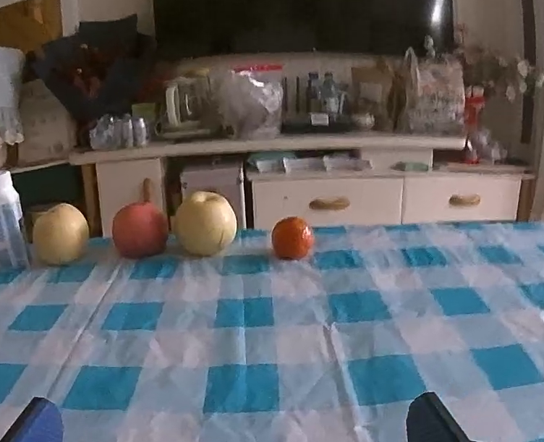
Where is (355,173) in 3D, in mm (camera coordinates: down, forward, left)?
(-174, 1576, -299)

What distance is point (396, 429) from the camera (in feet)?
0.88

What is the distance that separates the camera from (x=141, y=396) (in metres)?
0.30

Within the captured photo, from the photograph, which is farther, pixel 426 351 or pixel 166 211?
pixel 166 211

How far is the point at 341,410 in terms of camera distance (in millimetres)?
291

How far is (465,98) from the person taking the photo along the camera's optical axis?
157.8cm

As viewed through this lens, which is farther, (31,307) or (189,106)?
(189,106)

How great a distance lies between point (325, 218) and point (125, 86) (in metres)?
0.88

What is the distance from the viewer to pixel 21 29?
156.3 cm

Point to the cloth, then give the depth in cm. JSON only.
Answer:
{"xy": [308, 377], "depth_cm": 32.7}

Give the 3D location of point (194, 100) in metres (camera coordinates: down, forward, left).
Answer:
(-0.441, 1.567, 0.272)

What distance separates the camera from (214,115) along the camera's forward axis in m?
1.59

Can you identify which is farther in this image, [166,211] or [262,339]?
[166,211]

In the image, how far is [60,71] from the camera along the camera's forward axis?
1453mm

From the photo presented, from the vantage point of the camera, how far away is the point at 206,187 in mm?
1523

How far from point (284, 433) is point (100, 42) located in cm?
165.5

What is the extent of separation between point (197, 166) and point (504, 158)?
4.090 ft

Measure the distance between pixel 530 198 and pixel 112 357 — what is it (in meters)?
1.80
